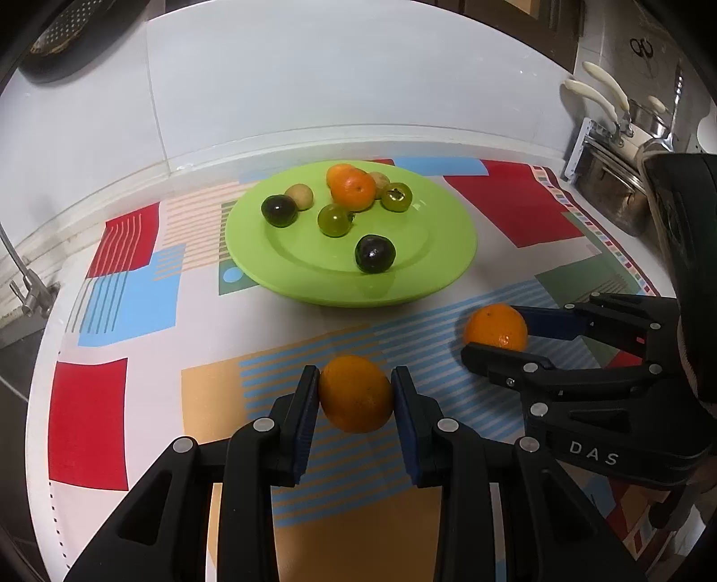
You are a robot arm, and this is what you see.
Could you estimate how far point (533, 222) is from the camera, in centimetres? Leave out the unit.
27.2
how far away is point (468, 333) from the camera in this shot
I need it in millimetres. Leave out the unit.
149
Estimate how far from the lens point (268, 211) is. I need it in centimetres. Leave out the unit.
20.8
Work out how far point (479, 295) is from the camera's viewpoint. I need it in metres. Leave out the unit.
0.191
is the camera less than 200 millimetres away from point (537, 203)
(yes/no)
no
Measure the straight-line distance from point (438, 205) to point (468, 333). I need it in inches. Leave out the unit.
5.8
